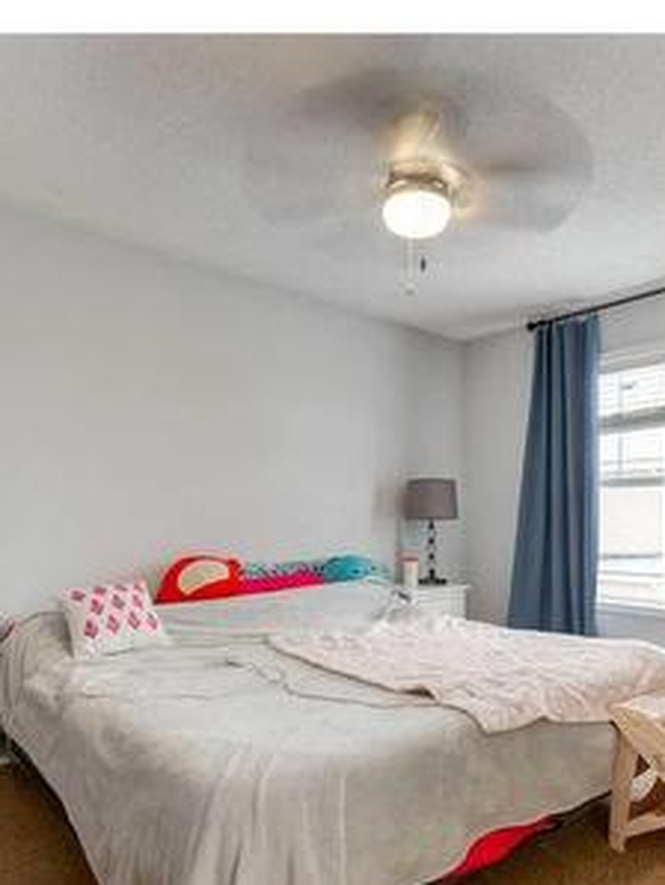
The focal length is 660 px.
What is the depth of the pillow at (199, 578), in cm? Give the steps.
Edges: (158, 582), (243, 573)
Physical span ≈ 40.7 cm
Apparent span = √((243 − 158)² + (582 − 573)²) = 85 px
Distance = focal length × physical span / apparent span = 660 × 40.7 / 85 = 316.0 cm
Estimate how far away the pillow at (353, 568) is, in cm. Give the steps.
Edges: (320, 571), (383, 568)
Physical span ≈ 36.0 cm
Apparent span = √((383 − 320)² + (571 − 568)²) = 63 px
Distance = focal length × physical span / apparent span = 660 × 36.0 / 63 = 377.1 cm
